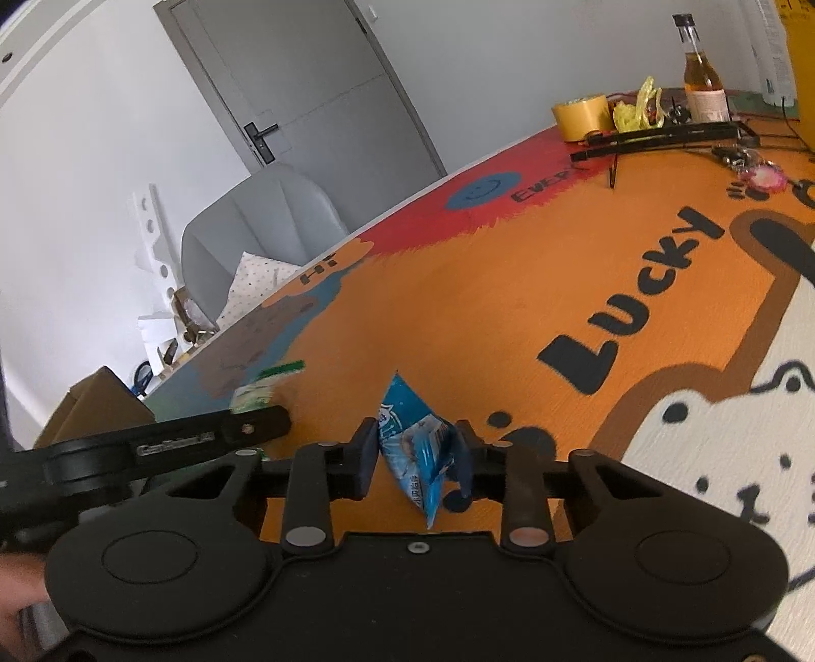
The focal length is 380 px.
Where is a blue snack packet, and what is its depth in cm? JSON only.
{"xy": [414, 440], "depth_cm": 12.7}
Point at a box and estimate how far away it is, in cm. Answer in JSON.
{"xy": [97, 403], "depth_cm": 24.0}
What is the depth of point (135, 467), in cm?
11.4
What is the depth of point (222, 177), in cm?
151.8
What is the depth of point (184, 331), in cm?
152.1
